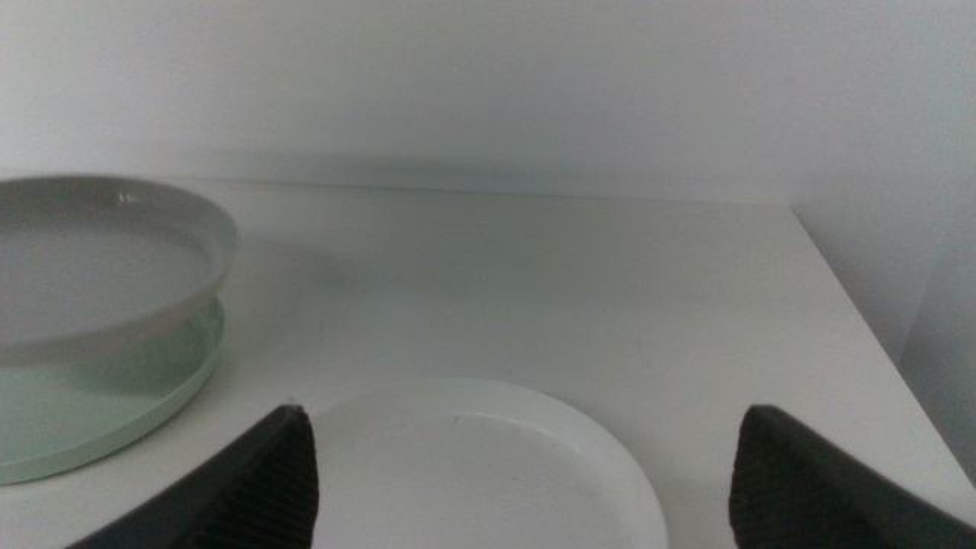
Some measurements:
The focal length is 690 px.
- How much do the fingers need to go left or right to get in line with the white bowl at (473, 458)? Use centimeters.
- Around 1.3 cm to the left.
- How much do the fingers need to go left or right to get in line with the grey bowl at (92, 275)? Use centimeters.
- Around 23.2 cm to the left.
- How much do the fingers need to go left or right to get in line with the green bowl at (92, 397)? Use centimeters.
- Around 21.9 cm to the left.
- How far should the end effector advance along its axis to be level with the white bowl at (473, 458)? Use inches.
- The white bowl at (473, 458): 7.4 in.
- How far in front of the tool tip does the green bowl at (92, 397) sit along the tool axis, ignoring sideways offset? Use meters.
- 0.225 m.
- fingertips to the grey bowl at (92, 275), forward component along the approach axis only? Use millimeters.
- Still 267 mm.
